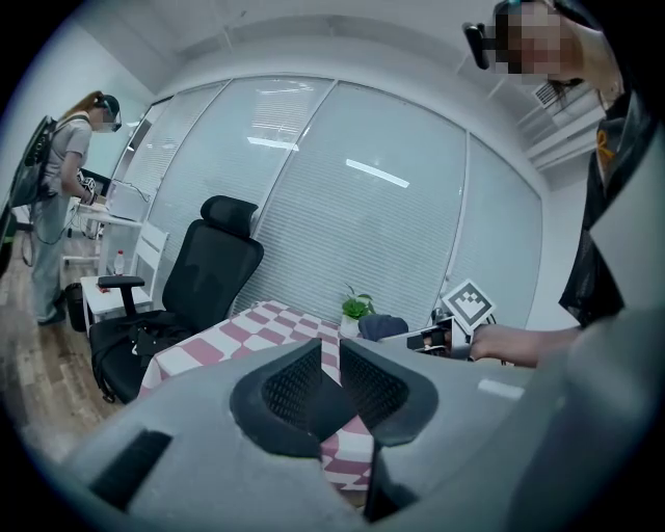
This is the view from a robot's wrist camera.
The spot at pixel (x=297, y=276) — depth?
The spot at pixel (x=297, y=276) appears at a camera distance of 80.8 cm.
For this image, determine the depth of the spot at pixel (x=393, y=341).
The distance between the lens and the spot at pixel (x=393, y=341) is 21.3 cm.
distance camera the spot at pixel (x=386, y=202)
The estimated depth of the spot at pixel (x=386, y=202) from the camera is 80.5 cm.
How far back from the lens is the spot at pixel (x=337, y=180)?
From the look of it, the spot at pixel (x=337, y=180) is 81.2 cm from the camera.
The spot at pixel (x=386, y=202) to the spot at pixel (x=356, y=176), how far?
The estimated distance from the spot at pixel (x=356, y=176) to the spot at pixel (x=386, y=202) is 22.0 cm.
What distance is the spot at pixel (x=276, y=281) from the camera at?
The depth of the spot at pixel (x=276, y=281) is 81.0 cm.
